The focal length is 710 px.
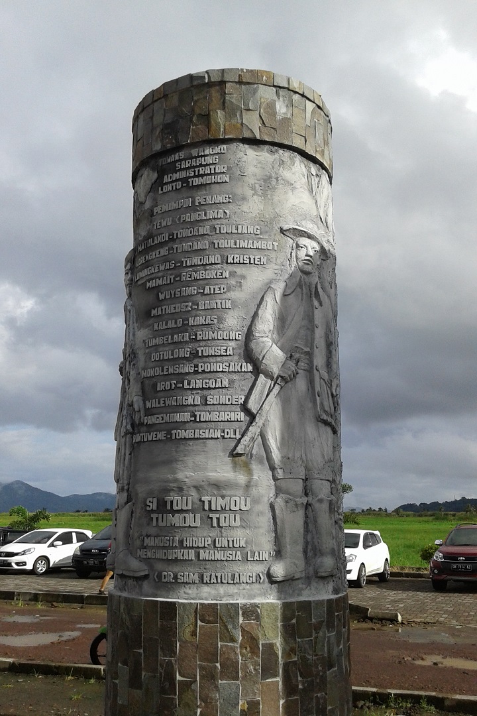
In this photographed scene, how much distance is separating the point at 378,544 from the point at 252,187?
17.2 metres

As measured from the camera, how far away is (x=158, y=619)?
19.8 feet

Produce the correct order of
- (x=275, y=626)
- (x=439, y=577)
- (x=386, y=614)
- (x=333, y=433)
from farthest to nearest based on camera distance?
(x=439, y=577) > (x=386, y=614) > (x=333, y=433) > (x=275, y=626)

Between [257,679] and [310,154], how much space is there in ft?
16.2

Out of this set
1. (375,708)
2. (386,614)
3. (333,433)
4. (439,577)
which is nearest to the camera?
(333,433)

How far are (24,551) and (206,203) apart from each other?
21347 millimetres

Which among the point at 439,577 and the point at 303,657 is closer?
the point at 303,657

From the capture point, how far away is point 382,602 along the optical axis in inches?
691

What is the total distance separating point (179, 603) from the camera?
5.96 meters

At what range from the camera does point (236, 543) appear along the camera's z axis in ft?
19.9

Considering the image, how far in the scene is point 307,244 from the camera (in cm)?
687

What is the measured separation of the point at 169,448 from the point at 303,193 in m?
2.83

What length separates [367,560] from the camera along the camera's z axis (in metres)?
20.7

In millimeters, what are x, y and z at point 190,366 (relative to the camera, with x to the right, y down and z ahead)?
(-439, 82, 6449)

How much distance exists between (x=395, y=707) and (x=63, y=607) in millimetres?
10511

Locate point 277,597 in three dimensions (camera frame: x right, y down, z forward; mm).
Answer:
(338, 2052, 6047)

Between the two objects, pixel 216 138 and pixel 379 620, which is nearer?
pixel 216 138

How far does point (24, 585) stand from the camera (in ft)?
69.5

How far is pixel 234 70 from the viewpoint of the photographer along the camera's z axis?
22.8ft

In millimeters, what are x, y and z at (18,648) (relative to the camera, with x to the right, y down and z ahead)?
(-3752, 4949, 12023)

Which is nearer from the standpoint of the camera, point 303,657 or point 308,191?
point 303,657

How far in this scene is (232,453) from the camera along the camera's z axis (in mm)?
6219

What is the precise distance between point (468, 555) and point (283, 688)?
15303mm
